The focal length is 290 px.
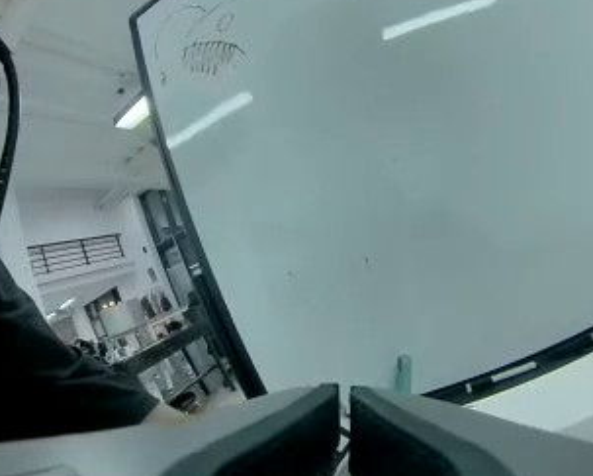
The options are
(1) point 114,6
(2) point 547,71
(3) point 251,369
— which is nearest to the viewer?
(2) point 547,71

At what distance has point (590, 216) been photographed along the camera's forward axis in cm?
29.6

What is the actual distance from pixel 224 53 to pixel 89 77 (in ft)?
7.11

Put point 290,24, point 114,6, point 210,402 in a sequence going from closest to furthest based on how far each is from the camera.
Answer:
point 290,24 → point 114,6 → point 210,402

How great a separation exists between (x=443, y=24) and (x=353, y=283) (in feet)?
1.35

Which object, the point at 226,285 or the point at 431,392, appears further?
the point at 226,285

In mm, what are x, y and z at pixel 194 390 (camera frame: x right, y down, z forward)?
(-1156, 1663, 3048)

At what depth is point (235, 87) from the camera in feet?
1.51

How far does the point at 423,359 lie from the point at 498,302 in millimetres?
140

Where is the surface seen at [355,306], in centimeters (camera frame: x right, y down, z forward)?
(8.6, 10.2, 42.7)

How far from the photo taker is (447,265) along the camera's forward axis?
376mm

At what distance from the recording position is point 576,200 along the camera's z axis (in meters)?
0.30

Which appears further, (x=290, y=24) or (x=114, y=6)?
(x=114, y=6)

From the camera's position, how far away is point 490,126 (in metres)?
0.34

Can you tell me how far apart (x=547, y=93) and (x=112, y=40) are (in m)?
2.36

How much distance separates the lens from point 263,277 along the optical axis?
473mm

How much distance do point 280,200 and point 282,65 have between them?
0.21 m

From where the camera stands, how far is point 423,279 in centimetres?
38.9

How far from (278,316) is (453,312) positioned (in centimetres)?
26.8

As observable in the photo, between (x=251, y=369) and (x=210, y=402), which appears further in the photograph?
(x=210, y=402)

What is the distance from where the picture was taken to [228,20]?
17.95 inches

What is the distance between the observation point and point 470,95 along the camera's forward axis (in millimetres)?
342

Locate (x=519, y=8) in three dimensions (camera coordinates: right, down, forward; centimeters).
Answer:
(32.1, -35.2, 29.7)
